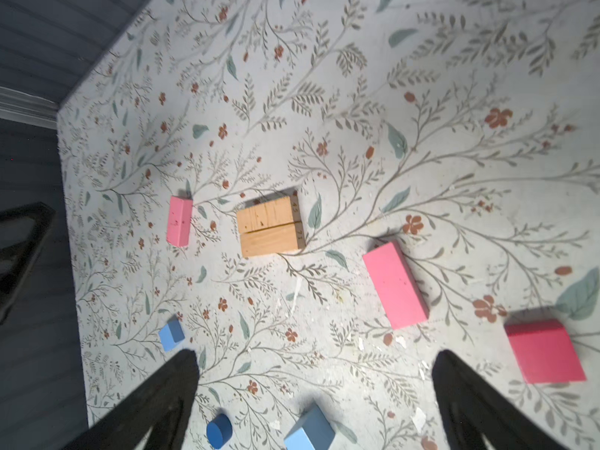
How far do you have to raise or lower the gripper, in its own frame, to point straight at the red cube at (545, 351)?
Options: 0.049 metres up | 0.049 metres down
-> 0.049 metres down
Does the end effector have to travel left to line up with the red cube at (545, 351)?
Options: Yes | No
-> No
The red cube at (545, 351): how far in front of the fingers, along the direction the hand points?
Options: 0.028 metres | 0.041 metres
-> 0.041 metres
